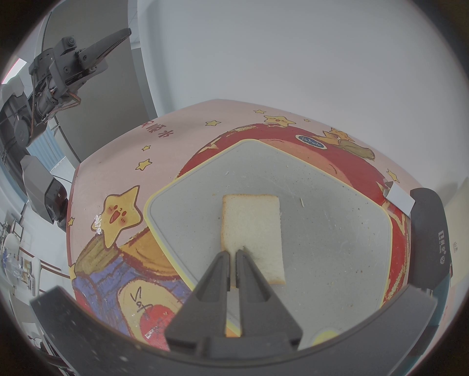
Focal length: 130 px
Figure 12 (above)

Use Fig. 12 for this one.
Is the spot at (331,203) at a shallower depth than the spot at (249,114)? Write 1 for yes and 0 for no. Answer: 1
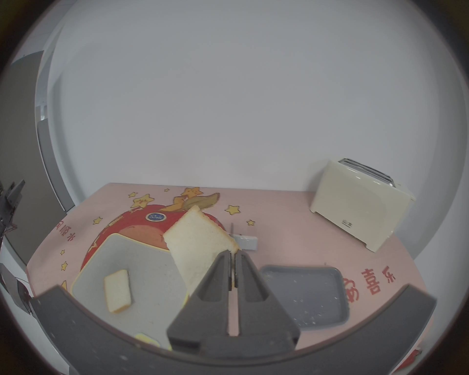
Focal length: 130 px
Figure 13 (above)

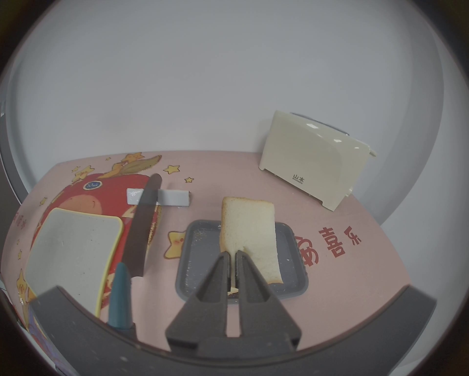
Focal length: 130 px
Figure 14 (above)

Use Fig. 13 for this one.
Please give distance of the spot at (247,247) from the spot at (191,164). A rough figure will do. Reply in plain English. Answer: The spot at (247,247) and the spot at (191,164) are 32 cm apart.
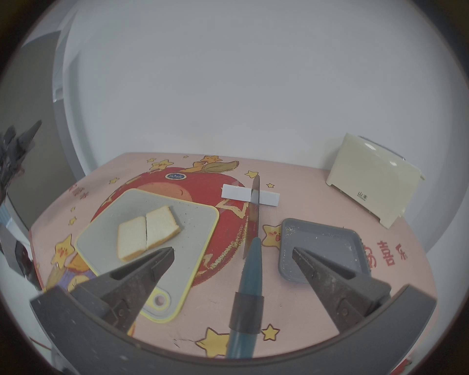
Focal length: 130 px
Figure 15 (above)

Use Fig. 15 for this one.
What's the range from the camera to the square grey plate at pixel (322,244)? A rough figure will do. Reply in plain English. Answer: In camera coordinates, the square grey plate at pixel (322,244) has a depth of 18 cm.
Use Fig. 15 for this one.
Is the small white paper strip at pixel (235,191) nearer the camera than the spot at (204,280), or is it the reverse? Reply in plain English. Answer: Measured from the camera, the closer of the small white paper strip at pixel (235,191) and the spot at (204,280) is the spot at (204,280).
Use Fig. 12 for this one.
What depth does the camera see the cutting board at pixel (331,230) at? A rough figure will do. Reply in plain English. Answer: The cutting board at pixel (331,230) has a depth from the camera of 10 cm.
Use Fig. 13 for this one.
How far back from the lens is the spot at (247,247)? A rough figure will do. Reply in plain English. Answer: The spot at (247,247) appears at a camera distance of 24 cm.
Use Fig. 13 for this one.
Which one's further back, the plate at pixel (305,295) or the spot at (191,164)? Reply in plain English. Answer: From the camera's viewpoint, the farther of the plate at pixel (305,295) and the spot at (191,164) is the spot at (191,164).
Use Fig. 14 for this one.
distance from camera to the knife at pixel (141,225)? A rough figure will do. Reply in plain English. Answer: The distance between the camera and the knife at pixel (141,225) comes out to 13 cm.
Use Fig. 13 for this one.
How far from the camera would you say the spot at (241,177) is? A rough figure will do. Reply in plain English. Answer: The estimated depth of the spot at (241,177) from the camera is 43 cm.
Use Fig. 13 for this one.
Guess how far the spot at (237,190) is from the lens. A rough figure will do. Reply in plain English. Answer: The depth of the spot at (237,190) is 44 cm.
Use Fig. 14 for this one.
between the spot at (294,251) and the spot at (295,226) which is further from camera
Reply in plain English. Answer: Of the spot at (294,251) and the spot at (295,226), the camera is farther from the spot at (295,226).
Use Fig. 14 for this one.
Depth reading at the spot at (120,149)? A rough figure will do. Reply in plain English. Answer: From where the picture was taken, the spot at (120,149) is about 33 cm away.
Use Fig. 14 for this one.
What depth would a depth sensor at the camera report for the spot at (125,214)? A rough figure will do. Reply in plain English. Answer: The distance between the lens and the spot at (125,214) is 18 cm.
